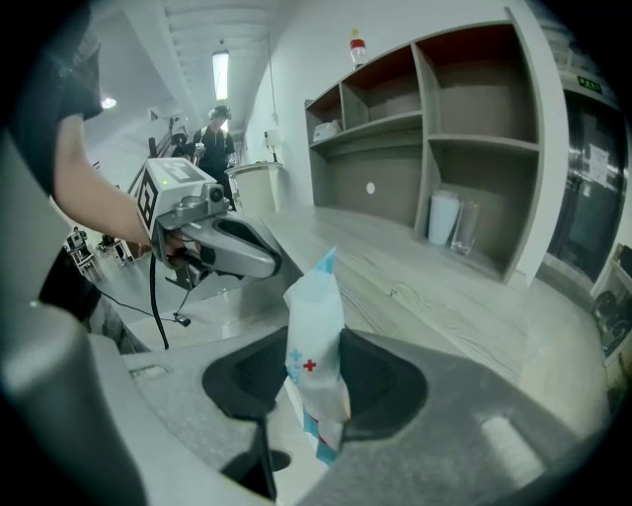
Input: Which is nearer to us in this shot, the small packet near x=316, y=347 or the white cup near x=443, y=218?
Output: The nearer one is the small packet.
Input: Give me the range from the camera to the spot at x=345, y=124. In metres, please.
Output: Roughly 0.441 metres.
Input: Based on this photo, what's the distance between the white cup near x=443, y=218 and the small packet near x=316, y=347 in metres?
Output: My estimate is 0.426 metres.
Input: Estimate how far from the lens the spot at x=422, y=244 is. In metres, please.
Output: Its depth is about 0.360 metres.
